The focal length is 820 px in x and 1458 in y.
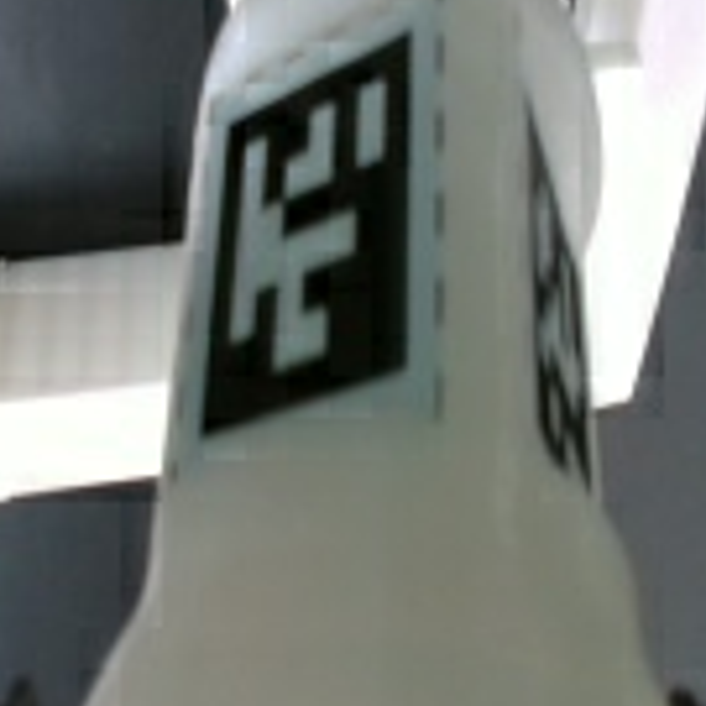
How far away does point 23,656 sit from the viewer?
0.30 meters

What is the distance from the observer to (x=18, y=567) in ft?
0.92

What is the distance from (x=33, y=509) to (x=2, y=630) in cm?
4.2

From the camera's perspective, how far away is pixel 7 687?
30.9 cm

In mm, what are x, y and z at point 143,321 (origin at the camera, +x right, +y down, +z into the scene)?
(-55, -5, 215)

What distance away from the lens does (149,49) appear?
20.0 centimetres

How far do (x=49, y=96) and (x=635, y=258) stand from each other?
0.15 meters

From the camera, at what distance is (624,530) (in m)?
0.32

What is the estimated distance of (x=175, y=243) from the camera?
22.6 centimetres

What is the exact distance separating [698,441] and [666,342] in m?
0.04

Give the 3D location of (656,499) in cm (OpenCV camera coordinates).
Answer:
(11.0, 3.0, 31.0)

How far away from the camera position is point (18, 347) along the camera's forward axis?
21.1 centimetres

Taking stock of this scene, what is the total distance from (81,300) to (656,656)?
25.5cm

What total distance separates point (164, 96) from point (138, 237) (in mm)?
29

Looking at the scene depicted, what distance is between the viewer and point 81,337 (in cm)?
21.2

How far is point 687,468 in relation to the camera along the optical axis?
30.4cm

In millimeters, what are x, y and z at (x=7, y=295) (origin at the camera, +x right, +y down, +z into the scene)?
(-93, -9, 216)
